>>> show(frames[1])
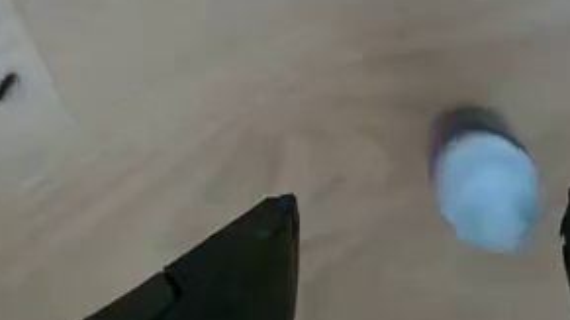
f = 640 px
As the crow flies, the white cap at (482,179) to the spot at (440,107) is 0.03 meters.
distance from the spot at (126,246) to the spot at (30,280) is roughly 0.03 meters
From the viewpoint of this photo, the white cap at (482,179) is 0.12 meters away.
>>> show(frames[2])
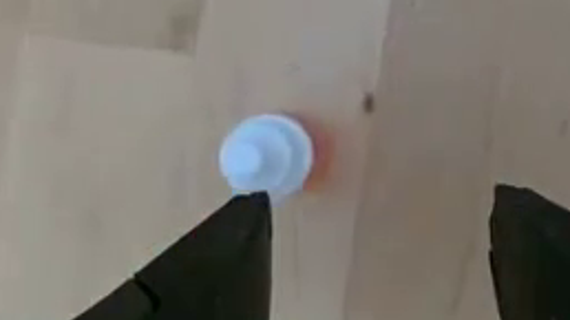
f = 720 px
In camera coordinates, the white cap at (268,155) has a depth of 0.17 meters.
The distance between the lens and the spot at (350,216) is 0.19 meters.
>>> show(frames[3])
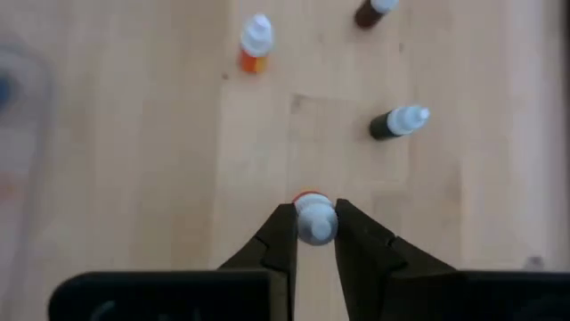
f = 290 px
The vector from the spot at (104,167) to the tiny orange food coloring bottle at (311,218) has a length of 0.13 meters.
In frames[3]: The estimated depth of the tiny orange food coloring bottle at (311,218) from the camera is 0.09 meters.
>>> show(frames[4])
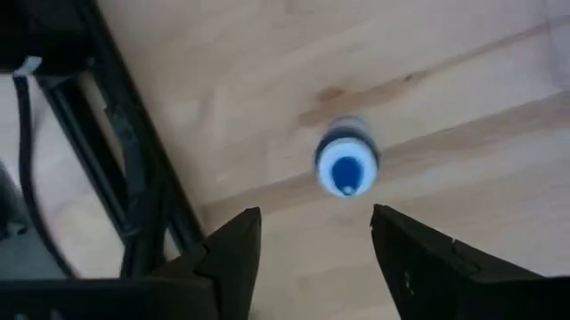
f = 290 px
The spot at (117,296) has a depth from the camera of 0.04 meters.
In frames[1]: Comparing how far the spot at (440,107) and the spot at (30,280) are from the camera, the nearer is the spot at (440,107).
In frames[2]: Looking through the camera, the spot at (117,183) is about 0.20 meters away.
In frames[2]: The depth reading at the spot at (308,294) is 0.19 meters.
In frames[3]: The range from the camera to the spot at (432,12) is 0.21 meters.
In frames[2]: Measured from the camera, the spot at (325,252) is 0.19 meters away.
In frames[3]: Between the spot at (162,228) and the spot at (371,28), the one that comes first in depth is the spot at (162,228).
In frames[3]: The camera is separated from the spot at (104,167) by 0.16 meters.
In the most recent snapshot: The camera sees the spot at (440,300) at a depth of 0.07 meters.
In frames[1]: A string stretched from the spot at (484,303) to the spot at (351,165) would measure 0.05 meters.
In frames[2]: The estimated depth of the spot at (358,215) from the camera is 0.19 meters.
